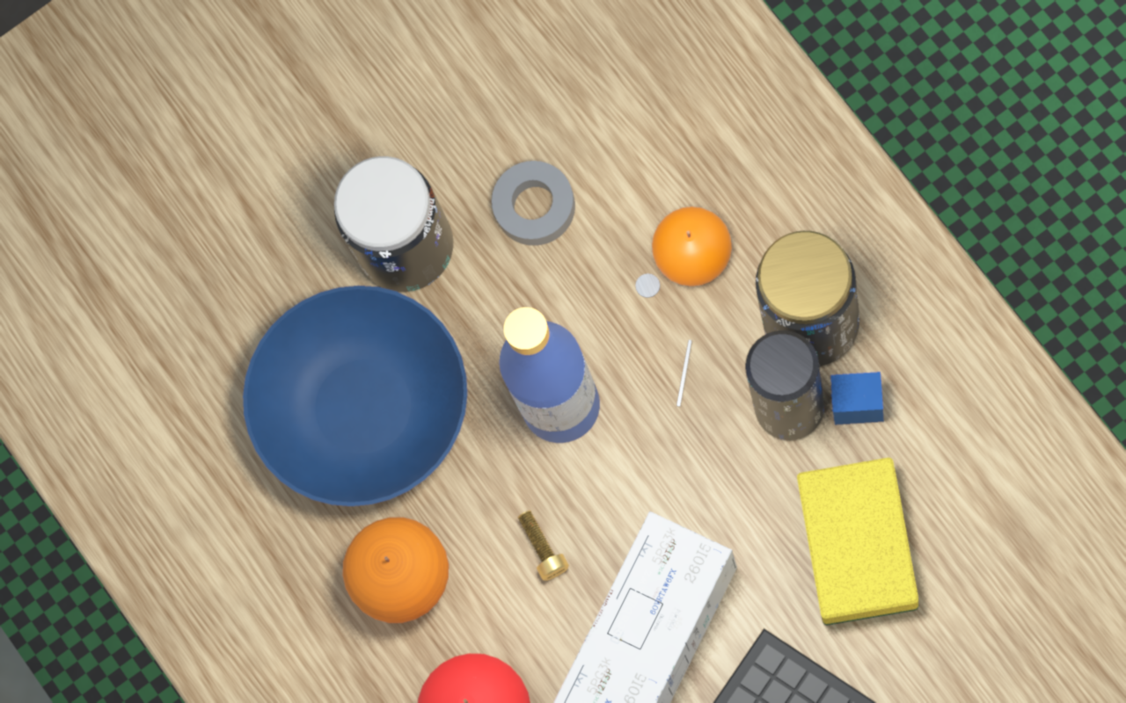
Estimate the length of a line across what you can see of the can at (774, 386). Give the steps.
Actual span ≈ 5.2 cm
Endpoints: (749, 391), (820, 379)
Span in pixels = √((820 − 749)² + (391 − 379)²) = 72 px
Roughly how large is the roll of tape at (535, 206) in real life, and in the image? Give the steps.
Actual span ≈ 6.7 cm
Endpoints: (514, 165), (552, 240)
Span in pixels = √((552 − 514)² + (240 − 165)²) = 84 px
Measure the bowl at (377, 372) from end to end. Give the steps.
Actual span ≈ 17.1 cm
Endpoints: (275, 475), (435, 315)
Span in pixels = √((435 − 275)² + (475 − 315)²) = 226 px
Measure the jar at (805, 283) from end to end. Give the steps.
Actual span ≈ 8.7 cm
Endpoints: (800, 231), (812, 345)
Span in pixels = √((812 − 800)² + (345 − 231)²) = 115 px
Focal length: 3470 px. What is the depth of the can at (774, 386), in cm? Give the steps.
Distance = focal length × actual span / span in pixels = 3470 × 5.2 / 72 = 250.6 cm
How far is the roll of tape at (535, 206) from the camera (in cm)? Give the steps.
Distance = focal length × actual span / span in pixels = 3470 × 6.7 / 84 = 276.8 cm
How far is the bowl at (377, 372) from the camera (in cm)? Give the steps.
Distance = focal length × actual span / span in pixels = 3470 × 17.1 / 226 = 262.6 cm
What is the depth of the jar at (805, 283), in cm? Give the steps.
Distance = focal length × actual span / span in pixels = 3470 × 8.7 / 115 = 262.5 cm
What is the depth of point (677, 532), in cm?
253.7
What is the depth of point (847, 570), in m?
2.552
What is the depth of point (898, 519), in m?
2.557
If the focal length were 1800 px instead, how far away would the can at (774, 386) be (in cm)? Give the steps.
Distance = focal length × actual span / span in pixels = 1800 × 5.2 / 72 = 130.0 cm
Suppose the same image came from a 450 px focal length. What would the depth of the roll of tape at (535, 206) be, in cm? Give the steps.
Distance = focal length × actual span / span in pixels = 450 × 6.7 / 84 = 35.9 cm
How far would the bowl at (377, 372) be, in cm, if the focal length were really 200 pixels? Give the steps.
Distance = focal length × actual span / span in pixels = 200 × 17.1 / 226 = 15.1 cm
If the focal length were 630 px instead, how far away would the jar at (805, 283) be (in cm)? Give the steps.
Distance = focal length × actual span / span in pixels = 630 × 8.7 / 115 = 47.7 cm
